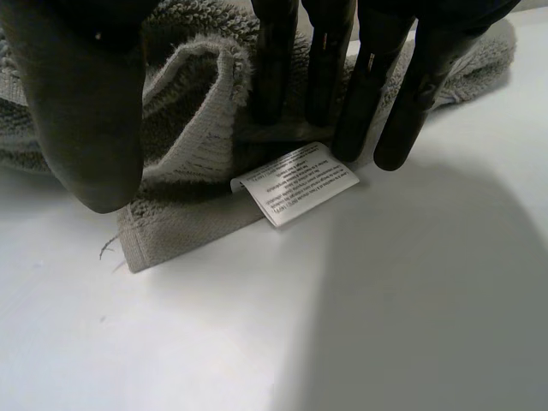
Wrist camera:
Does the point at column 545, row 135 lie farther from the camera than the point at column 325, row 256? (yes/no)
yes
Taking 10 centimetres as the threshold, is the point at column 545, row 82 beyond it from the camera? (yes/no)
yes
How far would I have to move to get from the point at column 545, row 82 to the point at column 325, row 256 in a straight line? Reply in plain English.
Close to 20 centimetres.
